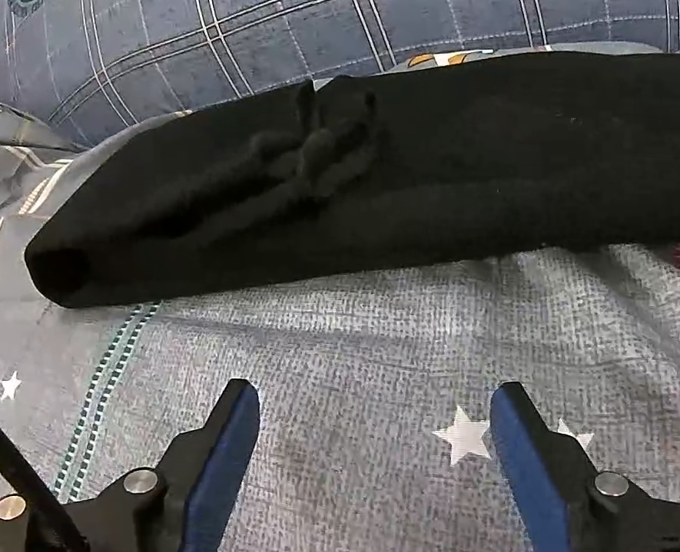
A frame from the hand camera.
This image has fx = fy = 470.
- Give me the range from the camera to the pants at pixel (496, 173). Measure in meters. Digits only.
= 0.162
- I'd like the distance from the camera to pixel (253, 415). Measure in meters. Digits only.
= 0.114
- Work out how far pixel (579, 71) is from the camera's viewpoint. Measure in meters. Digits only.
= 0.199
